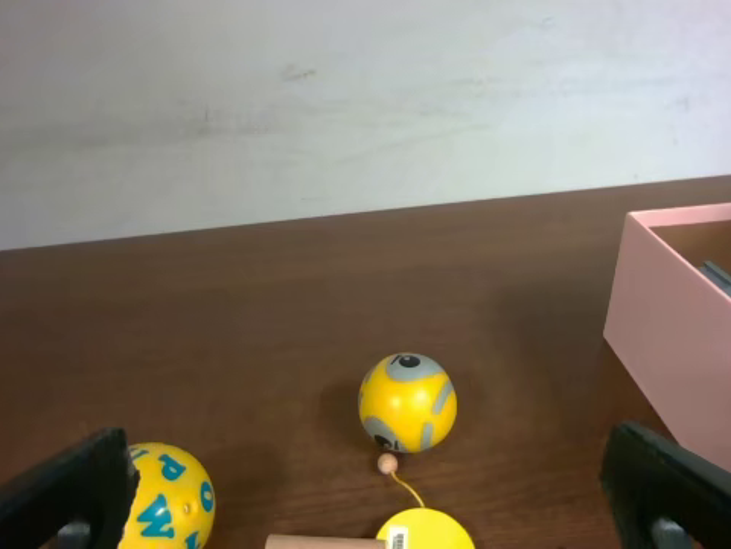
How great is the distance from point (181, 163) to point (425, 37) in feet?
1.02

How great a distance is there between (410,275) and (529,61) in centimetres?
28.4

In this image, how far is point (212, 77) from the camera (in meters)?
0.54

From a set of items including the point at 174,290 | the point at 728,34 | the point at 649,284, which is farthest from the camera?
the point at 728,34

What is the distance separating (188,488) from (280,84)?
1.453 feet

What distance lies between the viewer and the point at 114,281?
52.9cm

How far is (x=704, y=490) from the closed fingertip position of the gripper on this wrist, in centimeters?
5.4

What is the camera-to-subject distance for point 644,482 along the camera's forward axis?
0.267 feet

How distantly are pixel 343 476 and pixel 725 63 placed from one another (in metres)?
0.62

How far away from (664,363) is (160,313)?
1.346 feet

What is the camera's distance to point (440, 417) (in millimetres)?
271

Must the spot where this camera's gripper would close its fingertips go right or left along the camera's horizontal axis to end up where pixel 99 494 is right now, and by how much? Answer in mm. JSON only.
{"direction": "left", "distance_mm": 46}

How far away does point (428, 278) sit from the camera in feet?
1.55

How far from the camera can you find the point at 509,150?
0.59 meters

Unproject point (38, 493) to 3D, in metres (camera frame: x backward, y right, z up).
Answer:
(-0.070, -0.046, -0.031)

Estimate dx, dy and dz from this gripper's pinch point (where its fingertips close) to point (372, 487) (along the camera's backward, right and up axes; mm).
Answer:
(-186, 3, -87)

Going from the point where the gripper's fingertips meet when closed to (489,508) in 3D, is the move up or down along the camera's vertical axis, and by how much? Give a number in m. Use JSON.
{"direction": "down", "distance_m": 0.091}

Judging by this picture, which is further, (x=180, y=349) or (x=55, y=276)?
(x=55, y=276)

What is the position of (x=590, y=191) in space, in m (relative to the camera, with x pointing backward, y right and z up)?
(-0.610, 0.281, 0.104)

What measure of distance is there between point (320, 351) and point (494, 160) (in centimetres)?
34.6

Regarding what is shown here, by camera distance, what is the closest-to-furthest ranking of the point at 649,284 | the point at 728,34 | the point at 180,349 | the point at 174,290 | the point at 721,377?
1. the point at 721,377
2. the point at 649,284
3. the point at 180,349
4. the point at 174,290
5. the point at 728,34

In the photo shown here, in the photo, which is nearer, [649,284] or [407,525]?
[407,525]

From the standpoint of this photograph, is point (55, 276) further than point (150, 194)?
No

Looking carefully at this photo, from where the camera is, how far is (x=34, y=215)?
60.7 centimetres

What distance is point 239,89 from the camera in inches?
21.53

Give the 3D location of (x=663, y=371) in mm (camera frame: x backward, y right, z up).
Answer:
(-296, 182, -59)

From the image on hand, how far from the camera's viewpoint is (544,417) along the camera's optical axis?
1.021ft
